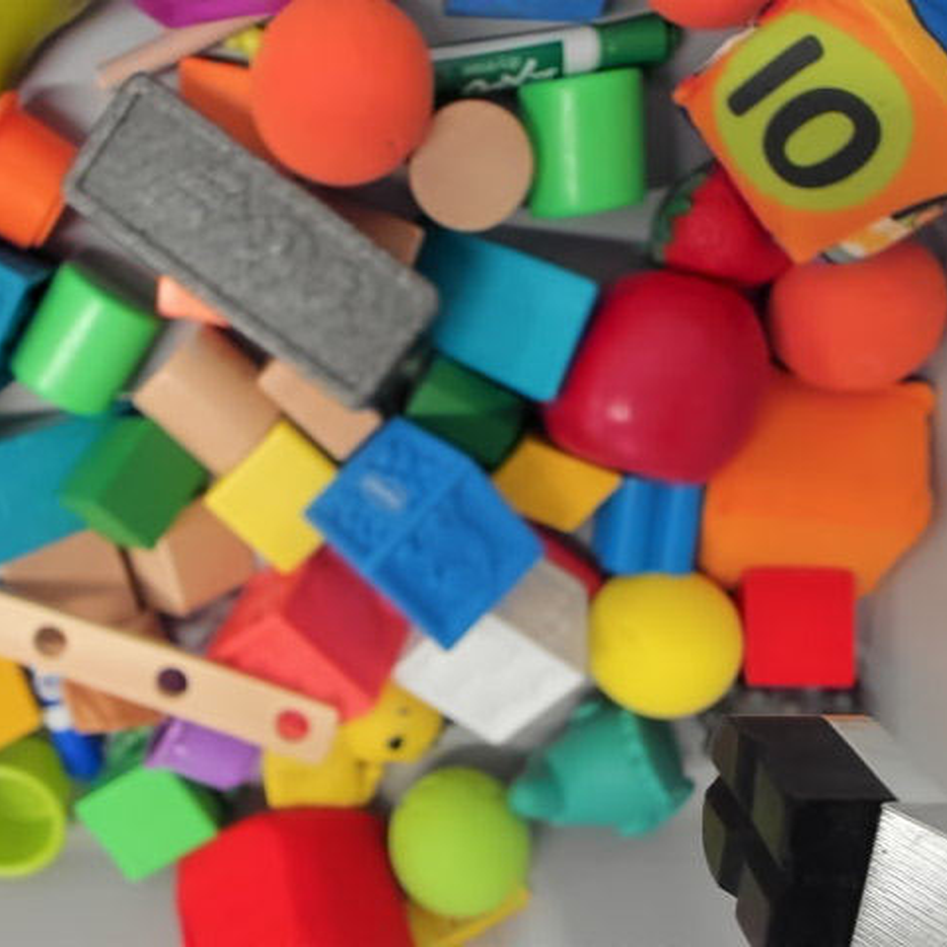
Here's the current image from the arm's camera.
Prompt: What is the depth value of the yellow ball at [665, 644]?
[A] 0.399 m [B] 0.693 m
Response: [A] 0.399 m

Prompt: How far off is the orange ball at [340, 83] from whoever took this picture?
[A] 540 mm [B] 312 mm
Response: [B] 312 mm

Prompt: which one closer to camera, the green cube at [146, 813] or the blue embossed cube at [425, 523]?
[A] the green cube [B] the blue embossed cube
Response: [B] the blue embossed cube

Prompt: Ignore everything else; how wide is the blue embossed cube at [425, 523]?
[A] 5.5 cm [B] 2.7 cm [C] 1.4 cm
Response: [A] 5.5 cm

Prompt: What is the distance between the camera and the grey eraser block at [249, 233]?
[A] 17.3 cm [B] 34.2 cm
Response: [B] 34.2 cm

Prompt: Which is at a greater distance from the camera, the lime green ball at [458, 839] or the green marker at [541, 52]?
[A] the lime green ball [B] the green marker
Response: [A] the lime green ball

